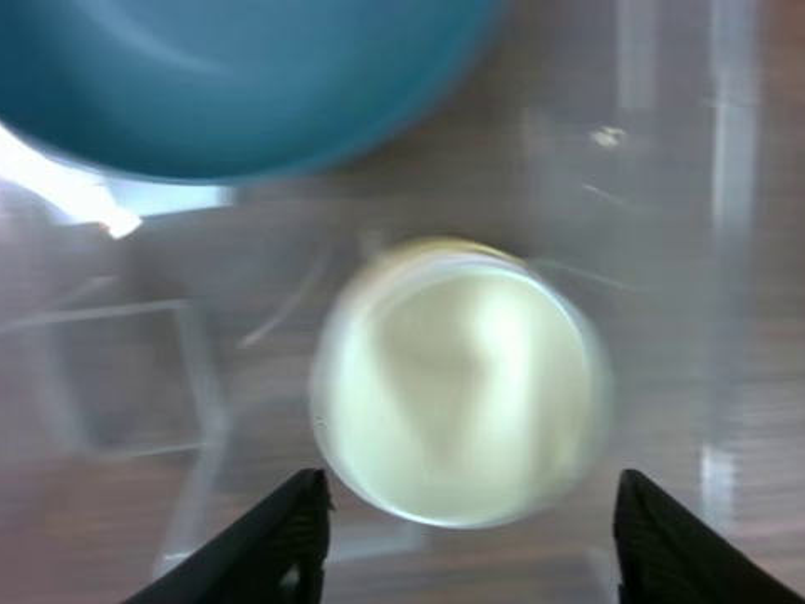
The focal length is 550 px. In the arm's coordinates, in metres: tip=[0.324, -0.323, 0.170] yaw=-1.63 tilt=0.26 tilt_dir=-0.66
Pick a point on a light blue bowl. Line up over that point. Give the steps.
Light blue bowl: at (193, 91)
Going straight down, the gripper lands at: (443, 380)
Offset right in the picture ≈ -0.087 m
Offset up in the picture ≈ 0.083 m
Picture right, in the arm's axes = (cos(yaw), sin(yaw)) = (cos(-1.63), sin(-1.63)) = (-0.059, -0.998)
Picture up, in the arm's axes = (-sin(yaw), cos(yaw)) = (0.998, -0.059)
Move = offset right · picture right + offset up · picture up = -0.087 · (-0.059, -0.998) + 0.083 · (0.998, -0.059) = (0.088, 0.082) m
New position = tip + move = (0.324, -0.323) + (0.088, 0.082) = (0.412, -0.241) m
Distance to move = √(0.088² + 0.082²) = 0.120 m
Lined up before moving (within 0.02 m)? 0.120 ≥ 0.02, so no
